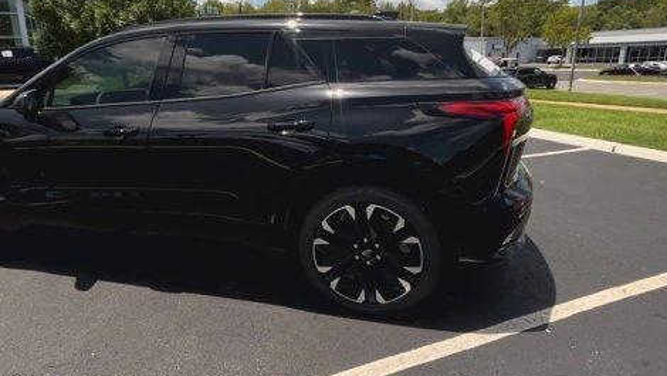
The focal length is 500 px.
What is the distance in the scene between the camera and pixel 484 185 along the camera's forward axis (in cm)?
295

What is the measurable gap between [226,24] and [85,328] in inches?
83.4

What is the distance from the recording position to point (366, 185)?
9.87 ft

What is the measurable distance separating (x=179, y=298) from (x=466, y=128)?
2.13 metres

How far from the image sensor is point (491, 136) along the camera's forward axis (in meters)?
2.88

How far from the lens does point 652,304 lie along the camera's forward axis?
131 inches

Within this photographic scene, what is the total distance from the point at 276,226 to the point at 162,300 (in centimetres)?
93

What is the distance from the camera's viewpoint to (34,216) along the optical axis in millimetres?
3601

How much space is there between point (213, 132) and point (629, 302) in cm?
286

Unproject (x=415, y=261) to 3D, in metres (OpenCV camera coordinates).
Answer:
(0.48, 0.44, 3.02)

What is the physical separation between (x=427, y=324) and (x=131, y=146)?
2.20 meters

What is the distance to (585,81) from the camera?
4097 centimetres

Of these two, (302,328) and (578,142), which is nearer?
(302,328)

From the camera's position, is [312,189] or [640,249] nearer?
[312,189]

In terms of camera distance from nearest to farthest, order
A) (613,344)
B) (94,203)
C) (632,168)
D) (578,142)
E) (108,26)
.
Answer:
(613,344) < (94,203) < (632,168) < (578,142) < (108,26)

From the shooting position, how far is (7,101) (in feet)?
11.6

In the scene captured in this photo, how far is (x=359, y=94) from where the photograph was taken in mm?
2959

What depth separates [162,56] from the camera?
3282mm

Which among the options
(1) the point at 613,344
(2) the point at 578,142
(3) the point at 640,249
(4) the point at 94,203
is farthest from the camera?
(2) the point at 578,142

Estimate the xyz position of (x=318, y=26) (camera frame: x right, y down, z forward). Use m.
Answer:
(-0.10, -1.03, 3.15)

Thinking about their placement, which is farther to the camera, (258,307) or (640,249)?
(640,249)

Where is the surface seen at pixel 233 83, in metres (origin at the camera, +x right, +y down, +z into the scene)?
(-0.65, -0.68, 3.15)

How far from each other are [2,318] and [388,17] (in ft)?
10.7
